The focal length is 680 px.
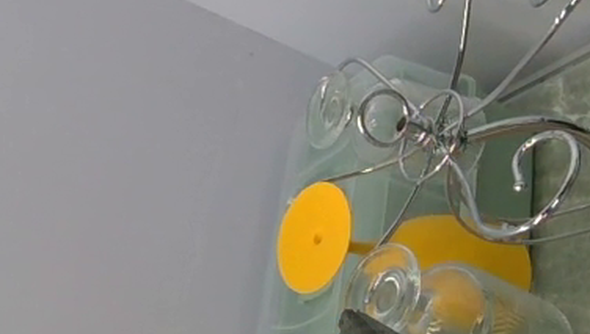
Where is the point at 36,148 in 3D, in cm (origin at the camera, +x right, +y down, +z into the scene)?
(-28.4, -2.3, 71.9)

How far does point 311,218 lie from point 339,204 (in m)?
0.028

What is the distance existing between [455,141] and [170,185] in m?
0.447

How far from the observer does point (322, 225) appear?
1.508 feet

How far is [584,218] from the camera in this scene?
2.395 feet

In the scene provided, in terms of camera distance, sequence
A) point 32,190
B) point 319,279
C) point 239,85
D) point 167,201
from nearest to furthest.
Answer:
point 319,279
point 32,190
point 167,201
point 239,85

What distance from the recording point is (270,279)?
784 mm

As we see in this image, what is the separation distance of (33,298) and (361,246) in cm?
39.3

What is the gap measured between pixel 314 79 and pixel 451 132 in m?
0.550

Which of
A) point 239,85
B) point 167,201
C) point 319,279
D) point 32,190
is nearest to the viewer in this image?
point 319,279

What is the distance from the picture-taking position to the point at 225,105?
2.831 ft

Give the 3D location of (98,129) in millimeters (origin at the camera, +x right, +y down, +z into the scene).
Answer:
(-227, -44, 765)

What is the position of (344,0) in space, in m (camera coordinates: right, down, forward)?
(0.054, -0.196, 0.858)

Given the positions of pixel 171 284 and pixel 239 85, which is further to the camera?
pixel 239 85

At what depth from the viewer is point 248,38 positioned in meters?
0.915

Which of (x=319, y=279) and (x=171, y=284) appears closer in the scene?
(x=319, y=279)

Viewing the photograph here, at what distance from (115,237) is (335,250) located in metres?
0.369

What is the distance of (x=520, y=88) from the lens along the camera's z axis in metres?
0.918

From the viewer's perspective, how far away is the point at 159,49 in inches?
33.07

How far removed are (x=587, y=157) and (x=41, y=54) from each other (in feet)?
1.955

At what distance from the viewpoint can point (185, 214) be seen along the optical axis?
2.585 feet

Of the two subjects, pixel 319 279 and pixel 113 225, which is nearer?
pixel 319 279

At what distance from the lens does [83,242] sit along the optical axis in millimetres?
714
